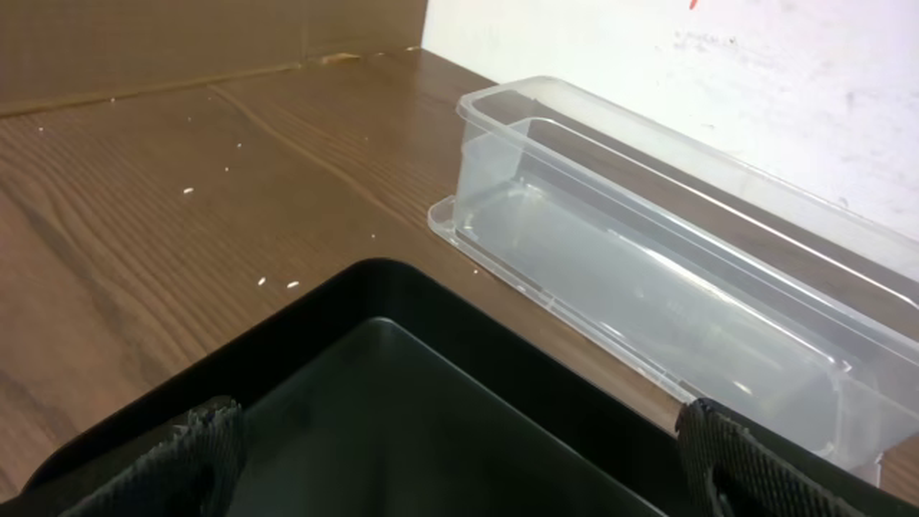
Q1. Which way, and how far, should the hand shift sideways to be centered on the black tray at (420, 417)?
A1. left by 2.1 cm

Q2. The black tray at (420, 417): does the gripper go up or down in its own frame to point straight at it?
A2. down

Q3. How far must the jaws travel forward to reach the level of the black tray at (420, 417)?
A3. approximately 10.8 cm

